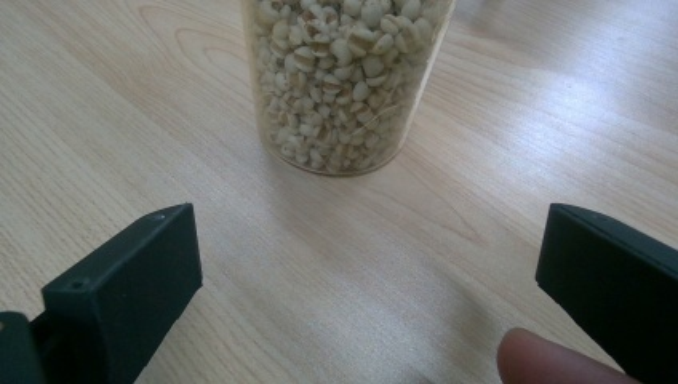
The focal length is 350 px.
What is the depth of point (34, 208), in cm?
12.7
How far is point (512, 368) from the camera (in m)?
0.080
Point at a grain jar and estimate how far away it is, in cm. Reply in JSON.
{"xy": [347, 82], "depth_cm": 10.8}
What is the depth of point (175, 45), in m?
0.186
